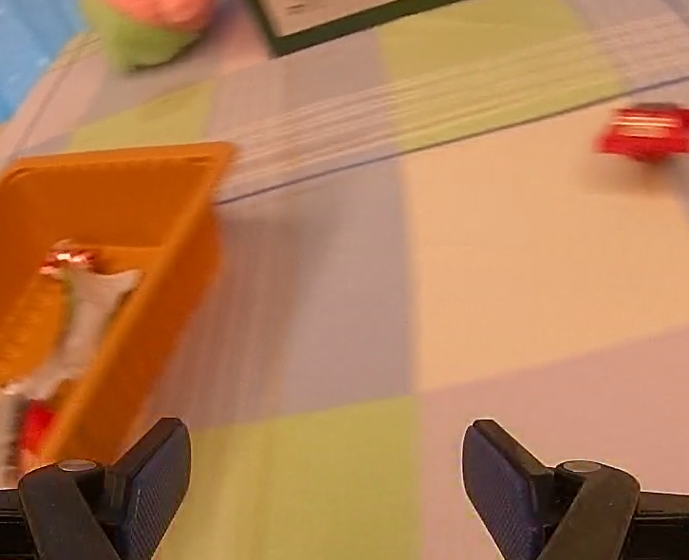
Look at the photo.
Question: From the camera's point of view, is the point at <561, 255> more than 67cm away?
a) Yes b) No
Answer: b)

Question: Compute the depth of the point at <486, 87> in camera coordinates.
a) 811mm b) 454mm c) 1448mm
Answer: b)

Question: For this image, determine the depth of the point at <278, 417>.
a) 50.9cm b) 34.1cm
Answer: b)

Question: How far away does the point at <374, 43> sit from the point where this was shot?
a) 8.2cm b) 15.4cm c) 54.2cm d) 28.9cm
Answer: c)

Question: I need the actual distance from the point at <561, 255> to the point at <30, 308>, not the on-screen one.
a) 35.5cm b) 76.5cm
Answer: a)

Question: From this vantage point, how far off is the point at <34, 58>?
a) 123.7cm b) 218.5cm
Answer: a)

